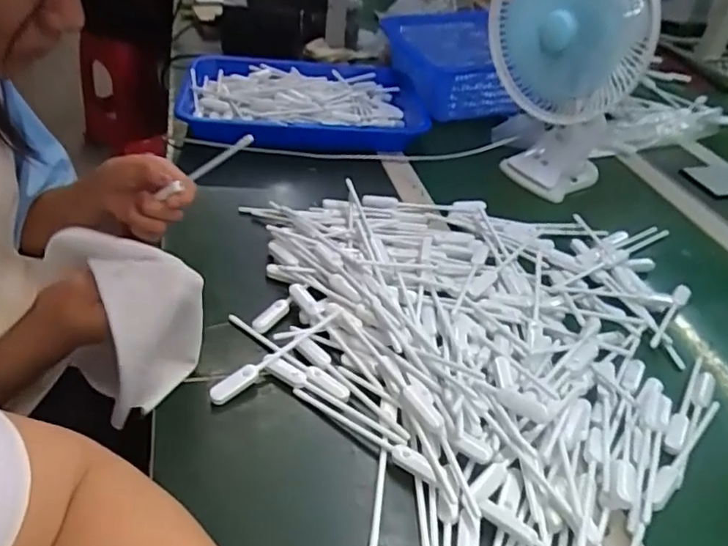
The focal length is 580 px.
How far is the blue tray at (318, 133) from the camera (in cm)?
94.0
